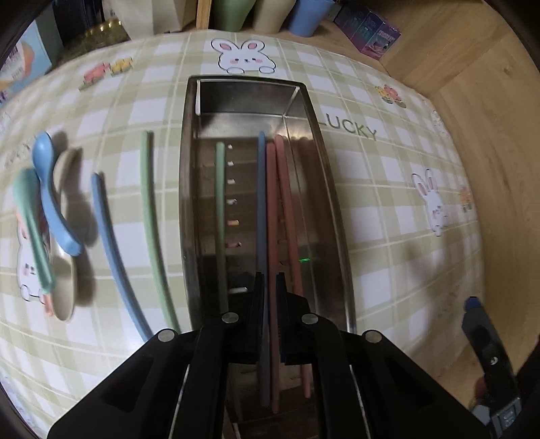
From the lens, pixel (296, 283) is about 143 mm away.
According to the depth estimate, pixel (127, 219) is 127 mm from the camera.
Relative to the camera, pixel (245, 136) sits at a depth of 165 mm.
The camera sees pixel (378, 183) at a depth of 196 mm.
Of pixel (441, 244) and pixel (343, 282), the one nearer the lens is pixel (343, 282).
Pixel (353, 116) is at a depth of 212 mm.
